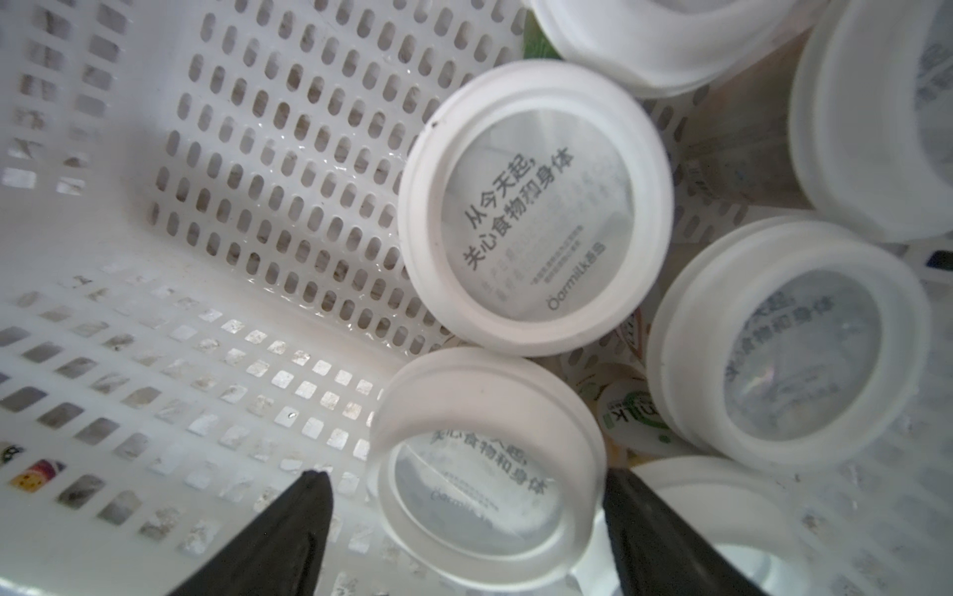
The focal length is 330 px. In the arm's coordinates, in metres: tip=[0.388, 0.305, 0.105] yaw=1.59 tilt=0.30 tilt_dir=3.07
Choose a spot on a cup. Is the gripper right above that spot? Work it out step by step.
Cup: pixel (484, 515)
Spot straight below the gripper: (470, 484)
Gap right in the picture ≈ 0.004 m
Gap up in the picture ≈ -0.011 m
Picture right, in the arm's axes = (cos(yaw), sin(yaw)) = (cos(1.59), sin(1.59)) = (-0.019, 1.000)
Picture up, in the arm's axes = (-sin(yaw), cos(yaw)) = (-1.000, -0.019)
Move = gap right * picture right + gap up * picture up = 0.004 * (-0.019, 1.000) + (-0.011) * (-1.000, -0.019) = (0.011, 0.004) m
New position = tip + move = (0.388, 0.305) + (0.011, 0.004) = (0.399, 0.309) m
Distance to move = sqrt(0.011^2 + 0.004^2) = 0.012 m
Lined up (within 0.02 m)? 0.012 < 0.02, so yes
